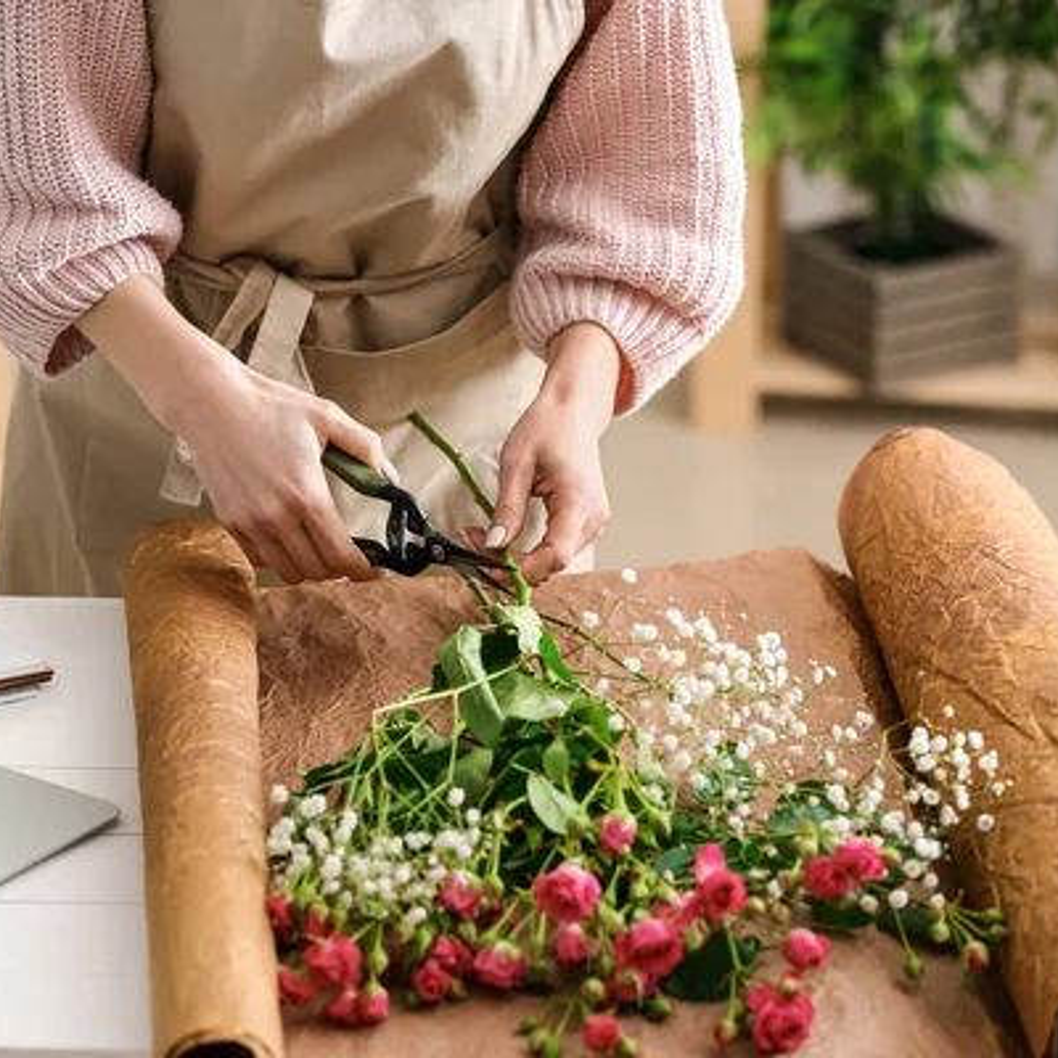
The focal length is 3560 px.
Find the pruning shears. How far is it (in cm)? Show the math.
Pixel: (406, 527)
Endpoints: (321, 456), (506, 591)
Span in the image = √((506 − 321)² + (591 − 456)²) = 229 px
Physical span ≈ 14.2 cm
Depth = focal length × physical span / span in the image = 3560 × 14.2 / 229 = 220.8 cm
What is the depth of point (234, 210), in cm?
239.1
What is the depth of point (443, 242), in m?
2.425
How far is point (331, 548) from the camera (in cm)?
220.5
